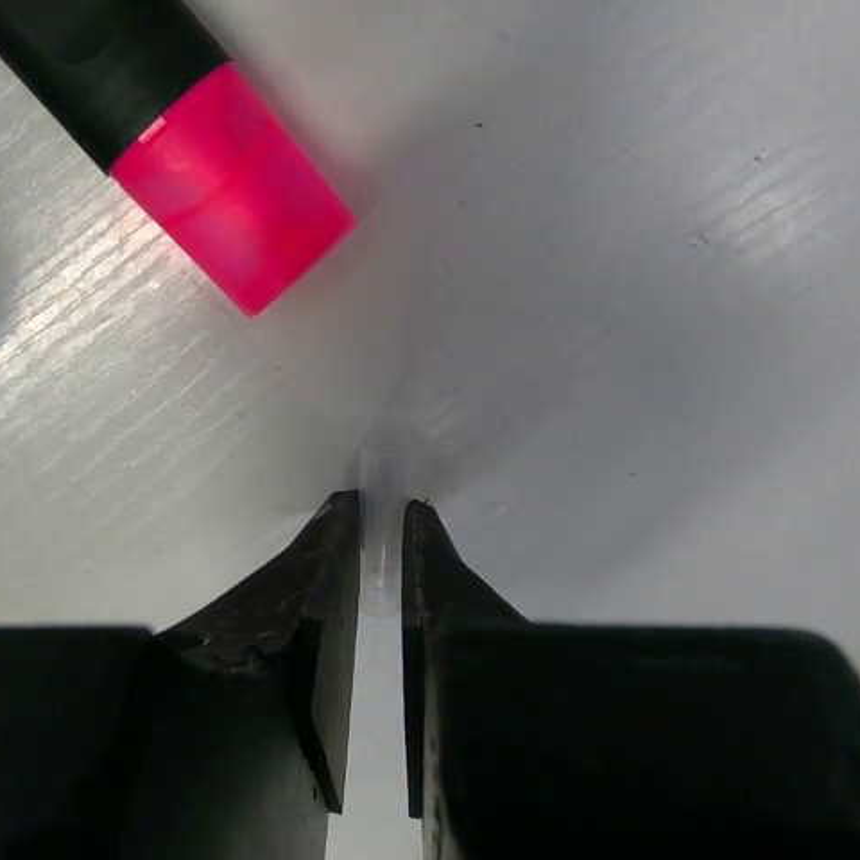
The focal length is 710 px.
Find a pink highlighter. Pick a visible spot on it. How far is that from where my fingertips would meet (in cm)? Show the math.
Where the fingertips would meet: pixel (381, 515), depth: about 14.9 cm
Pink highlighter: pixel (133, 76), depth: about 10.4 cm
Ahead = object depth - fingertip depth = 10.4 - 14.9 = -4.5 cm
Right of the fingertips: about -3.5 cm
Down from the fingertips: about -7.0 cm
Straight-line distance = sqrt(ahead^2 + right^2 + down^2) = sqrt((-4.5)^2 + (-3.5)^2 + (-7.0)^2) = 9.0 cm
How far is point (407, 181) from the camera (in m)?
0.130
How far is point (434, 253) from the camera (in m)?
0.135
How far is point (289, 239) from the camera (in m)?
0.117
